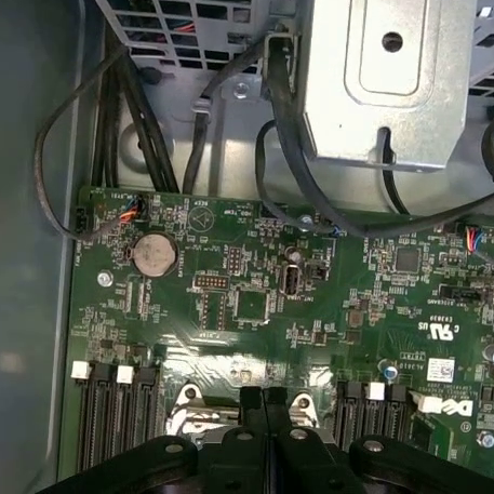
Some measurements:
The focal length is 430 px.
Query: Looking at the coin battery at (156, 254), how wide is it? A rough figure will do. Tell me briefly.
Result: The coin battery at (156, 254) is roughly 2 cm across.
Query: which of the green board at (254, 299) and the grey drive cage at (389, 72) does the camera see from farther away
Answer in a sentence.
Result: For the green board at (254, 299) versus the grey drive cage at (389, 72), the deeper object is the green board.
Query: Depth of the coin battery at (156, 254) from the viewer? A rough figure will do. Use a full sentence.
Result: The distance between the camera and the coin battery at (156, 254) comes out to 20 cm.
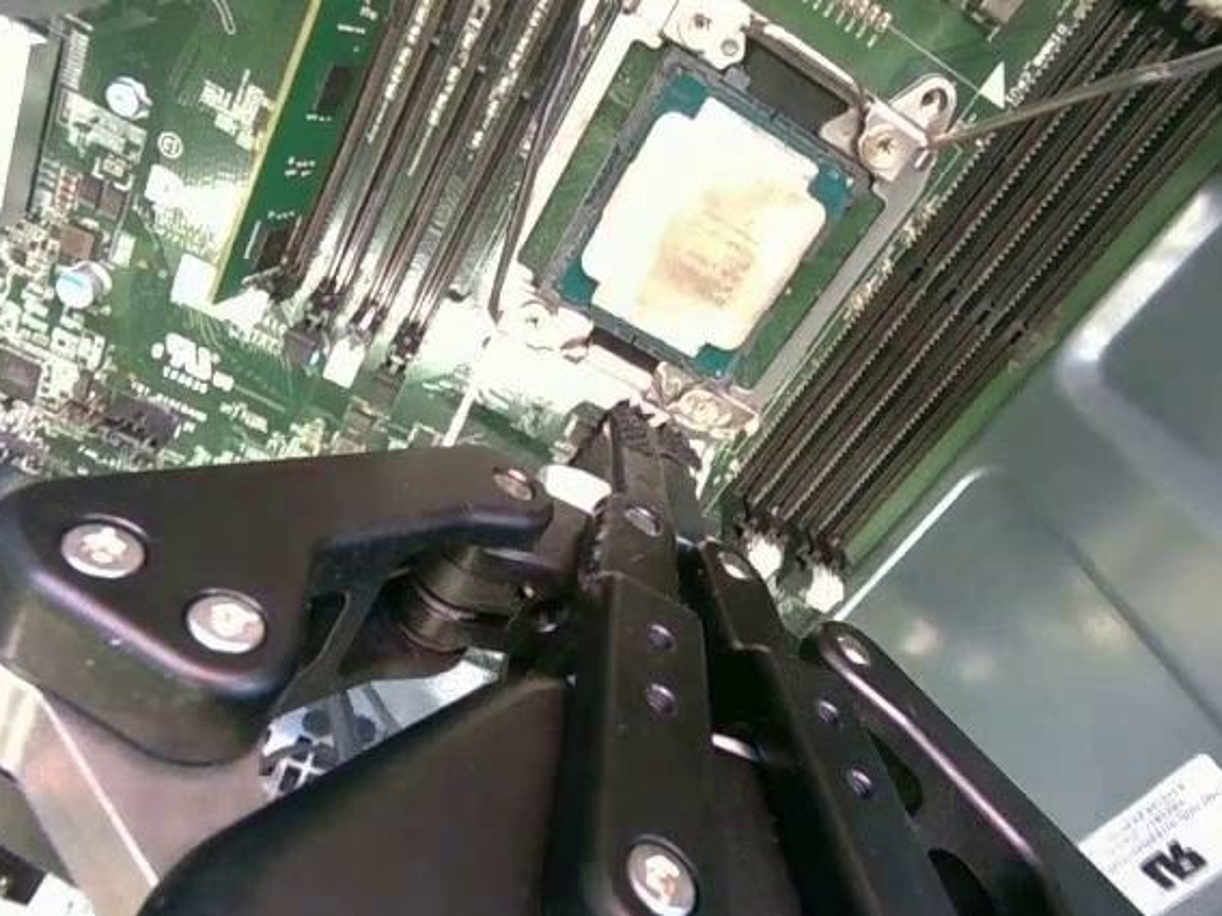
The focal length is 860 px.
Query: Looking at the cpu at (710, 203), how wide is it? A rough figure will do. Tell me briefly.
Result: The cpu at (710, 203) is roughly 4 cm across.
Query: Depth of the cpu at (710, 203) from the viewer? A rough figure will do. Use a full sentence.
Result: The distance between the camera and the cpu at (710, 203) comes out to 18 cm.
